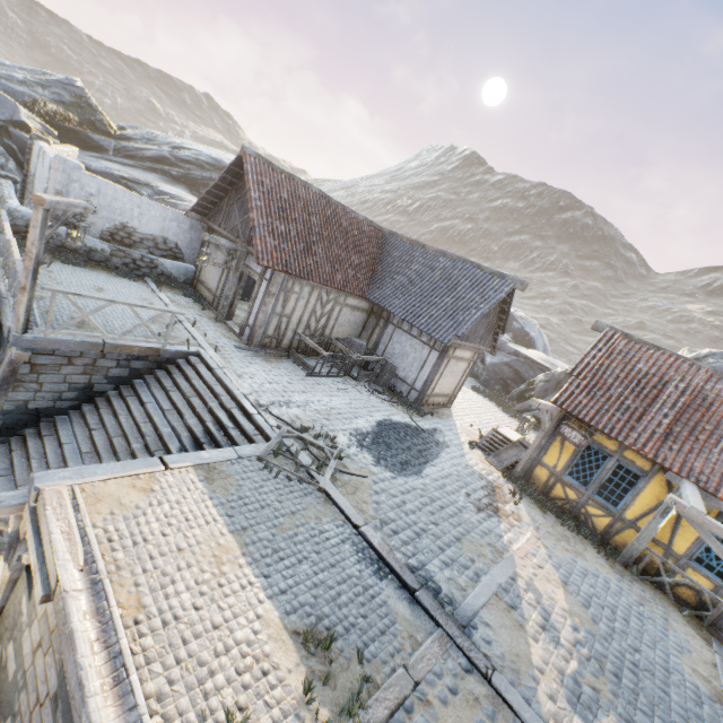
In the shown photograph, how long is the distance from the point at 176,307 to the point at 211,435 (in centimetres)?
686

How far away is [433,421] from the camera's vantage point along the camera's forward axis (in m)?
13.9

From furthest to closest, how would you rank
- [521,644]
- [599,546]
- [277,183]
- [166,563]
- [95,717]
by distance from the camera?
[277,183]
[599,546]
[521,644]
[166,563]
[95,717]

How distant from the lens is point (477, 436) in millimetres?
14555

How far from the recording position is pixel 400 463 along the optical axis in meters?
9.83

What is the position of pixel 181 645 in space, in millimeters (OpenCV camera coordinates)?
(-2003, 3159, 4020)

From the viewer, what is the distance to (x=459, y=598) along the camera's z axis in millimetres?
6352

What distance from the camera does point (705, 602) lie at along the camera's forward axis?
909 centimetres

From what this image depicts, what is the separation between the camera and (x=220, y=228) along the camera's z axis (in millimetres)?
13961

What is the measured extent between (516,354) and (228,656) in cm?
2489

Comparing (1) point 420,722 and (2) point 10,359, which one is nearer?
(1) point 420,722

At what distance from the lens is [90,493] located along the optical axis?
5215 mm

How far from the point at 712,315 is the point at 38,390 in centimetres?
10733

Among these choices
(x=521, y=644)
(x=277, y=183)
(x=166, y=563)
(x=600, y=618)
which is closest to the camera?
(x=166, y=563)

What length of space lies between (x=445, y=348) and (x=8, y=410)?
499 inches

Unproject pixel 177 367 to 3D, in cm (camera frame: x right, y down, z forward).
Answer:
(-532, 18, 1047)

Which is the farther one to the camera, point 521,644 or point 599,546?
point 599,546

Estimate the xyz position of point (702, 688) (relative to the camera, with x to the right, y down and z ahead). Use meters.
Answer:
(6.50, 6.24, 6.90)

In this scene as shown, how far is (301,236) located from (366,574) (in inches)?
431

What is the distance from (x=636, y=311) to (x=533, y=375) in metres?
71.1

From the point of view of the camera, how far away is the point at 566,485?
11.2m

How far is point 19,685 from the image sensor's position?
15.1 ft

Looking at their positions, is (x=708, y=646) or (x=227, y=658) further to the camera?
(x=708, y=646)
